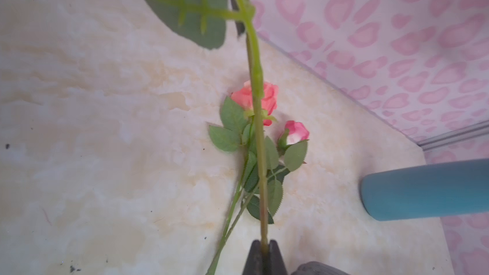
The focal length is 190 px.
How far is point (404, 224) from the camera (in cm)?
50.7
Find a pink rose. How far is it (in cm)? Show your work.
Location: (298, 133)
Opposite edges: (289, 120), (297, 142)
Span in pixels = sqrt((297 - 289)**2 + (142 - 120)**2) = 23 px
Actual span ~ 3.9 cm
Distance from the camera = focal length * actual span / span in pixels = 190 * 3.9 / 23 = 32.2 cm
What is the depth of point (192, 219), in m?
0.248
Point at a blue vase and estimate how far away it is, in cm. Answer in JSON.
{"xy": [458, 188], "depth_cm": 31.2}
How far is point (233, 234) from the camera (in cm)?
26.9
